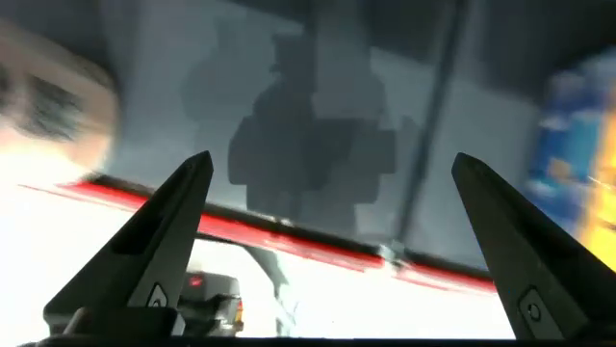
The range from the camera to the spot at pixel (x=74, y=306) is 2.6 inches.
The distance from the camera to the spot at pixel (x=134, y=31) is 8.4 inches.
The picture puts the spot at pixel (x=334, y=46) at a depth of 8.7 inches.
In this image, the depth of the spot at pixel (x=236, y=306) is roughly 39.3 inches.
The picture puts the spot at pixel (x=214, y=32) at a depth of 8.5 inches.
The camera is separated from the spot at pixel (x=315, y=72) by 8.7 inches.
